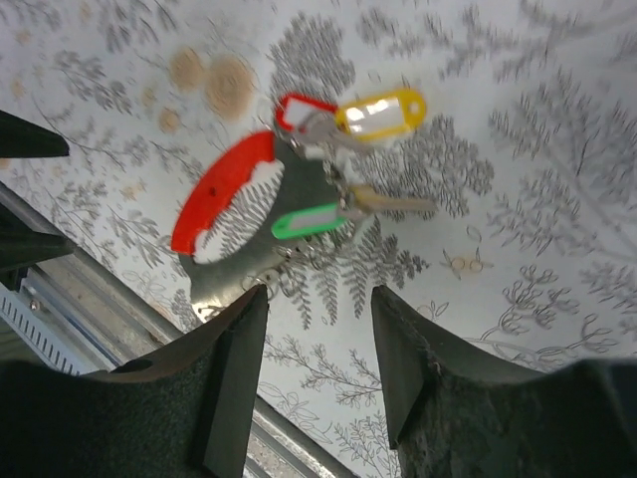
**which one is more distant pixel (384, 127) or pixel (413, 325)**
pixel (384, 127)

**Please estimate how far pixel (310, 447) lies from pixel (184, 281). Report lengths in millimeters. Digits only.**
148

**If you measured straight from pixel (49, 89) to pixel (437, 316) with a ruler, what would you get in millimeters? Digits only.**
374

**Who's farther from the camera here, pixel (437, 316) or pixel (310, 447)?**
pixel (310, 447)

**Work out whether pixel (184, 281) or pixel (49, 89) is the more distant one.**
pixel (49, 89)

**Is it more than 100 millimetres from the camera to pixel (499, 406)? (yes/no)**
no

**How much distance lies between pixel (384, 127) and pixel (413, 325), point to point in millimeters? Digits only.**
139

